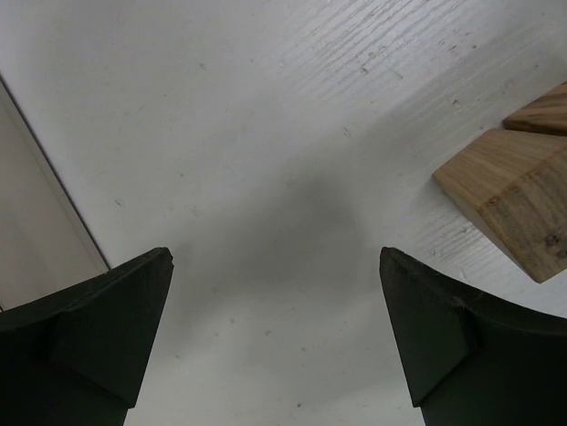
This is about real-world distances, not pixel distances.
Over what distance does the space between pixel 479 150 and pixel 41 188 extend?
0.21m

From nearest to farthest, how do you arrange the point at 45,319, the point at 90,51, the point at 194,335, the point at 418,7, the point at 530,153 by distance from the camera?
the point at 45,319 → the point at 530,153 → the point at 418,7 → the point at 90,51 → the point at 194,335

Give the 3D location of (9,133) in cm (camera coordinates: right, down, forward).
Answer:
(-14.0, -4.1, 18.2)

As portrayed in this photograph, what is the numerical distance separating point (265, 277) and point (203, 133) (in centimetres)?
7.6

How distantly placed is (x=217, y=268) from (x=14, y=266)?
0.12m

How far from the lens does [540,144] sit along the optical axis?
9.9 cm

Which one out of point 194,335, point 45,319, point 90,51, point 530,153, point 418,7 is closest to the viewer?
point 45,319

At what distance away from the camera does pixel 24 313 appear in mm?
83

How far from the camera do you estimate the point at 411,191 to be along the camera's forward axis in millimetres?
156

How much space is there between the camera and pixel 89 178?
18.2 cm

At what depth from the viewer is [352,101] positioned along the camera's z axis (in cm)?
15.1

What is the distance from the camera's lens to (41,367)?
74 mm

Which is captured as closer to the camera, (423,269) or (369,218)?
(423,269)

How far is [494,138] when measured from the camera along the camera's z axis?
0.13m

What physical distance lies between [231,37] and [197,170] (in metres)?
0.06

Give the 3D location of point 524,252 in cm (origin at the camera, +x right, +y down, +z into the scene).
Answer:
(6.7, 1.1, 9.7)

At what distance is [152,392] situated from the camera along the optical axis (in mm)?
214

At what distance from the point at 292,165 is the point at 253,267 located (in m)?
0.06

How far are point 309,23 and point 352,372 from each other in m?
0.17

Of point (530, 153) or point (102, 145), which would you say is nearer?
point (530, 153)

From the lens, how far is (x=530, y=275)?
99 millimetres

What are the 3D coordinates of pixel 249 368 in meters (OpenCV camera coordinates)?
(-0.019, 0.086, 0.196)

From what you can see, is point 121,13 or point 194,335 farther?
point 194,335
